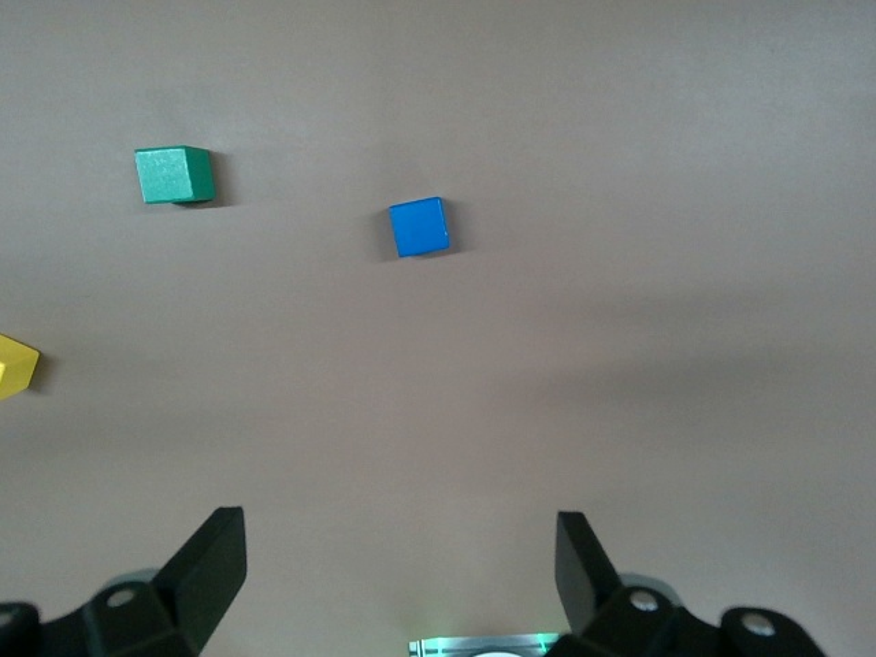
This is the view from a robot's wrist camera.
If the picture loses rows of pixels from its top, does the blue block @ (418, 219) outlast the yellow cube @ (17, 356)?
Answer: no
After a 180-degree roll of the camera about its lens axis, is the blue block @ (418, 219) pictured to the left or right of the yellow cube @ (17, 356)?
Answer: left
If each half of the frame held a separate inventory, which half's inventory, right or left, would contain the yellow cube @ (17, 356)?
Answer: left
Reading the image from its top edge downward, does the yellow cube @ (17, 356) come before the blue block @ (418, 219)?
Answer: no
